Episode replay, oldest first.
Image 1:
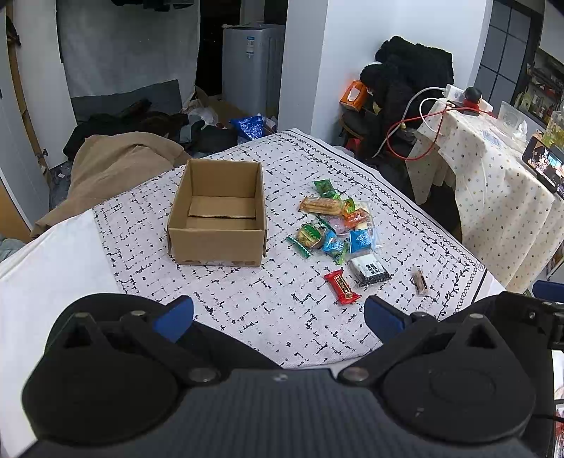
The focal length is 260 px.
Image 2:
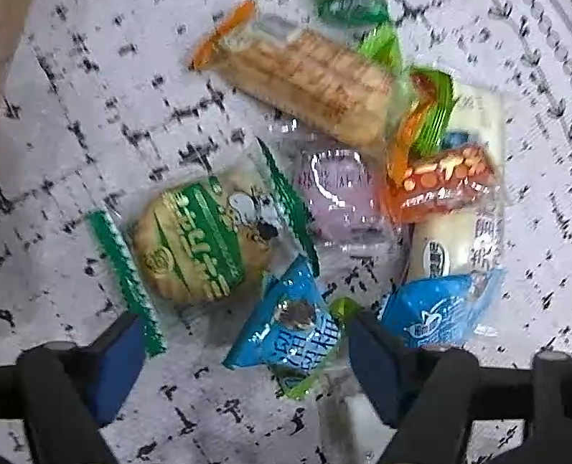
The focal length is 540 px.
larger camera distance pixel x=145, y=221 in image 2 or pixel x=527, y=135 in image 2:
pixel x=527, y=135 in image 2
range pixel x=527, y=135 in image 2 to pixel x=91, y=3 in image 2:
243 mm
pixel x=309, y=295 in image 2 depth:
190 mm
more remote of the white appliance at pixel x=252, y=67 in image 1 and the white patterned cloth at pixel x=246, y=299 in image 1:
the white appliance
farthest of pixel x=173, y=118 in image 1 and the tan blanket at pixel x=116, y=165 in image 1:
pixel x=173, y=118 in image 1
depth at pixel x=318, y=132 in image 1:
1142 mm
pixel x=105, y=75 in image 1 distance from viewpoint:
1246 mm
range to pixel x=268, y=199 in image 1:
571 mm
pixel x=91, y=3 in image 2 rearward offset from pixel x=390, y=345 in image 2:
114 mm
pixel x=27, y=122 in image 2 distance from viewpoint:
208 mm
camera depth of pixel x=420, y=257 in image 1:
493 mm
